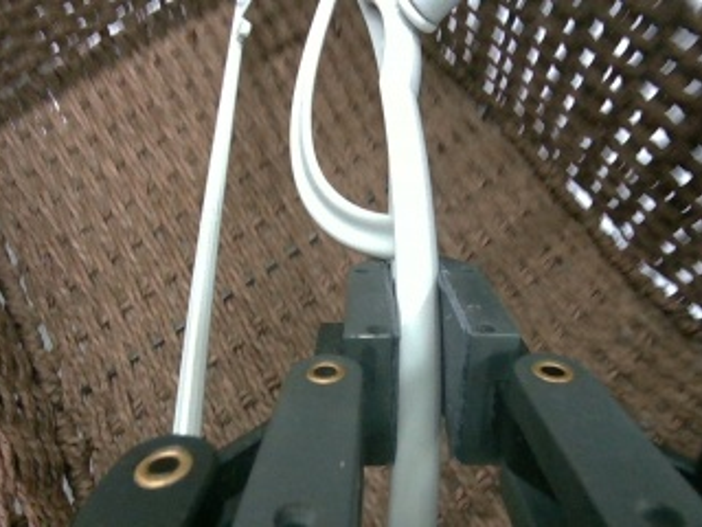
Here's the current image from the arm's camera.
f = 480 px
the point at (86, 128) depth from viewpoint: 276 mm.
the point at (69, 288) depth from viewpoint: 239 mm.
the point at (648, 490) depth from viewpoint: 46 mm.
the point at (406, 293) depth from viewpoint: 93 mm.
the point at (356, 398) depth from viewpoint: 65 mm.
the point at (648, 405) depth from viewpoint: 179 mm.
